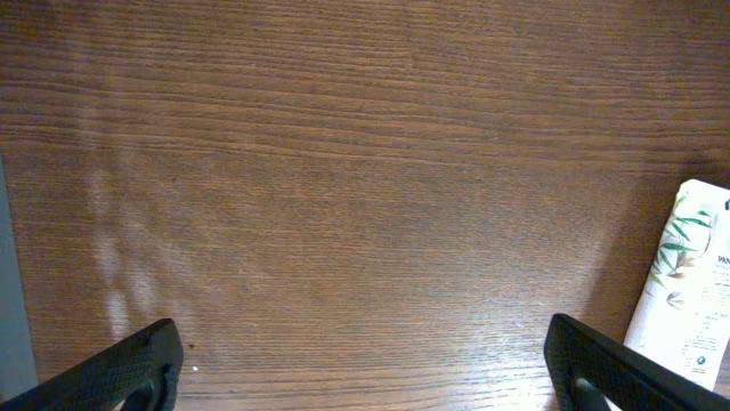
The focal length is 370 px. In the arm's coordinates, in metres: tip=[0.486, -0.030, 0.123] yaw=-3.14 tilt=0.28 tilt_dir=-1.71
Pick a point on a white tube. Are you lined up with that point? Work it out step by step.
White tube: at (678, 332)
Where the gripper would land: (356, 223)
Offset right in the image ≈ 0.198 m
Offset up in the image ≈ -0.064 m
Image right, in the arm's axes = (cos(yaw), sin(yaw)) = (cos(-3.14), sin(-3.14)) = (-1.000, -0.002)
Image up, in the arm's axes = (-sin(yaw), cos(yaw)) = (0.002, -1.000)
Move = offset right × image right + offset up × image up = 0.198 × (-1.000, -0.002) + (-0.064) × (0.002, -1.000) = (-0.198, 0.064) m
Goal = tip + move = (0.486, -0.030) + (-0.198, 0.064) = (0.288, 0.034) m
Length of the move = √((-0.198)² + 0.064²) = 0.208 m
Lined up (within 0.02 m)? 0.208 ≥ 0.02, so no
